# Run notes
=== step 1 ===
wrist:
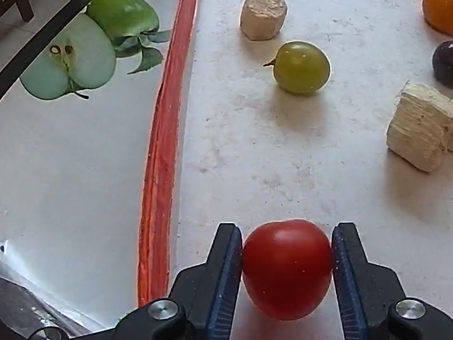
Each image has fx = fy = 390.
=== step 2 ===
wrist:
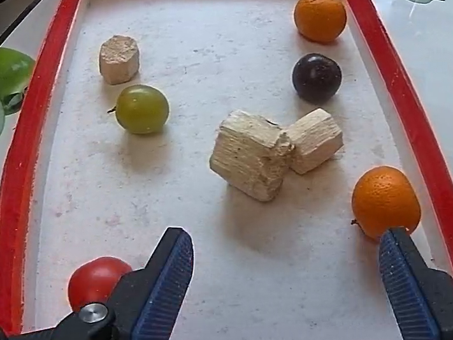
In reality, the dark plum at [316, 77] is 2.8 centimeters wide.
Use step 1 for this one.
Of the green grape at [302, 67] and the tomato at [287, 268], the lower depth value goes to the tomato.
